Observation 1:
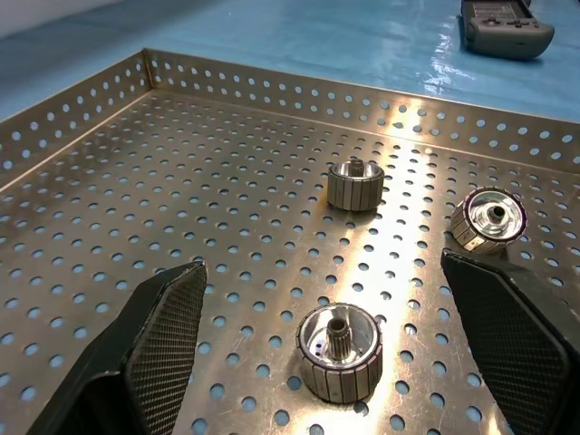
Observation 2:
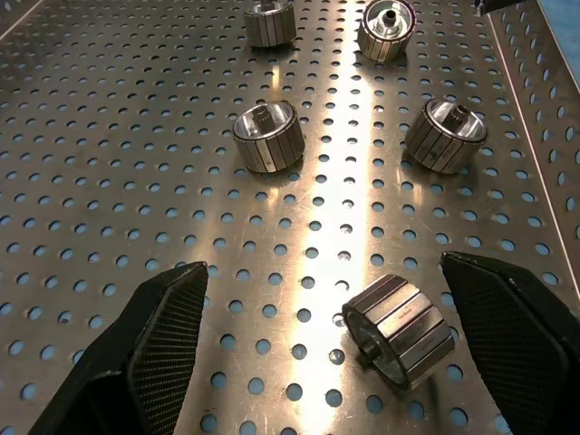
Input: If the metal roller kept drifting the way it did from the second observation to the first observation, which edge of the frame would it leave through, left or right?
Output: left
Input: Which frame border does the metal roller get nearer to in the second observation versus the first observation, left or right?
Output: right
